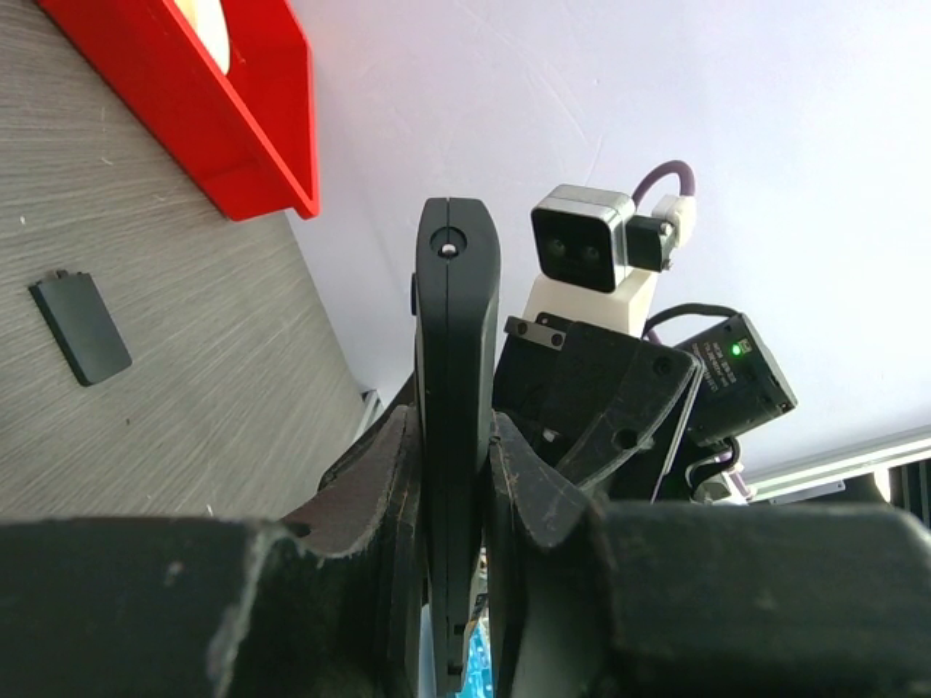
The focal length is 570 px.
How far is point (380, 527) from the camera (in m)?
0.073
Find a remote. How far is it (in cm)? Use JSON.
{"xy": [454, 322], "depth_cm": 8.4}
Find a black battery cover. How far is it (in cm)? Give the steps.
Location: (82, 327)
Opposite edges: (53, 270), (109, 375)
Size in pixels = sqrt((109 - 53)^2 + (375 - 270)^2) = 119 px
Real size ≈ 6.1 cm
Distance from the camera = focal length * real size / size in pixels = 570 * 6.1 / 119 = 29.2 cm
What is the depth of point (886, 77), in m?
0.636
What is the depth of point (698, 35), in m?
0.626
